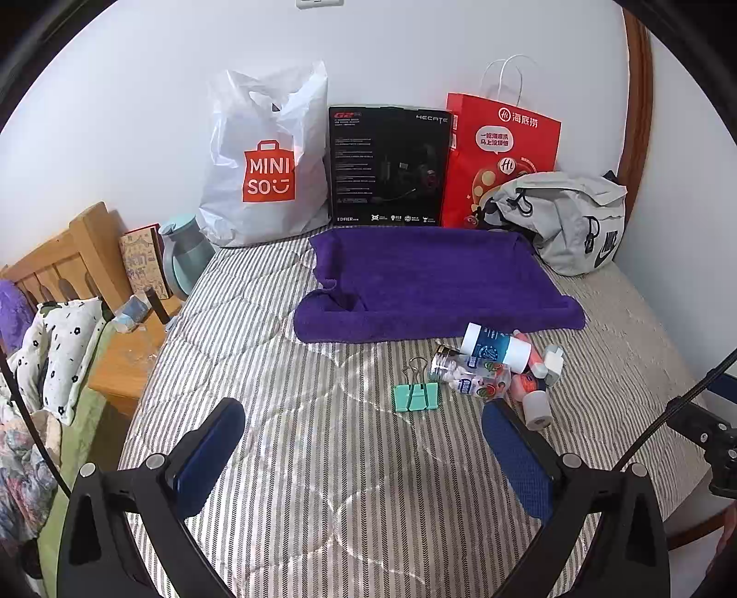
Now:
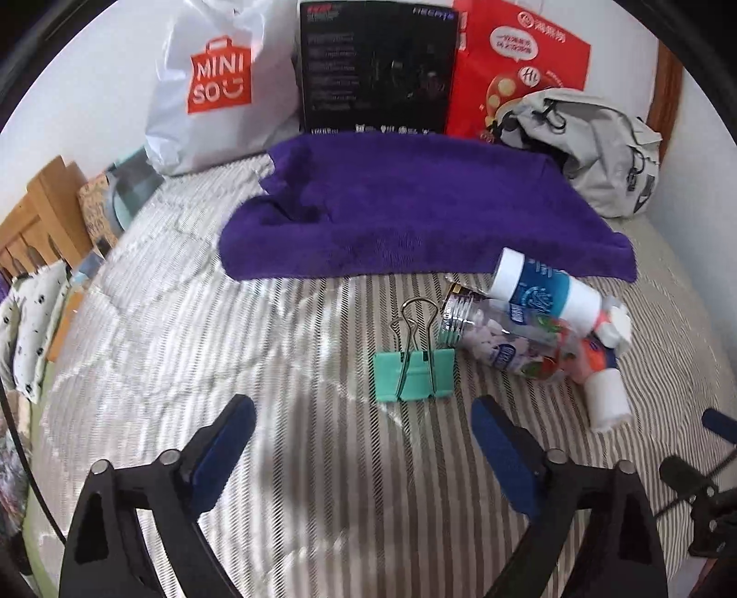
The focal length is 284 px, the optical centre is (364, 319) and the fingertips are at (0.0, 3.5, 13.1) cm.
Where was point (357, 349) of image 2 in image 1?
[384, 384]
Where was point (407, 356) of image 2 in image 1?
[412, 387]
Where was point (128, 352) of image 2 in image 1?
[224, 385]
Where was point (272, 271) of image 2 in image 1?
[330, 339]
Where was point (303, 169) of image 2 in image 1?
[337, 262]
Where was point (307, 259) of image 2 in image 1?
[352, 333]
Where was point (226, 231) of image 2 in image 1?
[297, 313]
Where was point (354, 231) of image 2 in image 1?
[381, 316]
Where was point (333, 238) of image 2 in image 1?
[368, 321]
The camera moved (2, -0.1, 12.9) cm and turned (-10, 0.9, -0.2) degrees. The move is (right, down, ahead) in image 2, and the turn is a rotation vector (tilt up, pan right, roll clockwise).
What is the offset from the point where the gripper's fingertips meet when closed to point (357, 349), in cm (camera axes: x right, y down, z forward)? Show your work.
Match in image 1: (384, 384)
Lens distortion: small
Without the rotation = (384, 384) rotated by (10, -0.9, 0.2) degrees = (379, 333)
Parallax in x = 379 - 357 = 22 px
Pixels from centre = 379 - 364 = 15 px
Depth = (focal length * move right - pixels from centre * move ahead) / parallax = (284 * 2 - 15 * 12.9) / 22 = (568 - 193.5) / 22 = 374.5 / 22 = 17.0 cm
Right of the camera = (x - centre x) * depth / focal length = (357 - 364) * 17.0 / 284 = -0.4 cm
Down from the camera = (y - centre y) * depth / focal length = (349 - 319) * 17.0 / 284 = 1.8 cm
Offset = (right, down, depth) - fingertips = (-0.4, 1.8, 17.0) - (0.0, 3.5, 13.1) = (-0.4, -1.7, 3.9) cm
Between the fingers? no
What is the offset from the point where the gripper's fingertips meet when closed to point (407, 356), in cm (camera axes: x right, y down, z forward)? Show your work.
Match in image 1: (412, 387)
Lens distortion: too large to triangulate
Estimated depth ~ 13.7 cm
Right of the camera = (x - centre x) * depth / focal length = (407 - 364) * 13.7 / 284 = 2.1 cm
Down from the camera = (y - centre y) * depth / focal length = (356 - 319) * 13.7 / 284 = 1.8 cm
Offset = (right, down, depth) - fingertips = (2.1, 1.8, 13.7) - (0.0, 3.5, 13.1) = (2.1, -1.7, 0.6) cm
Between the fingers? maybe
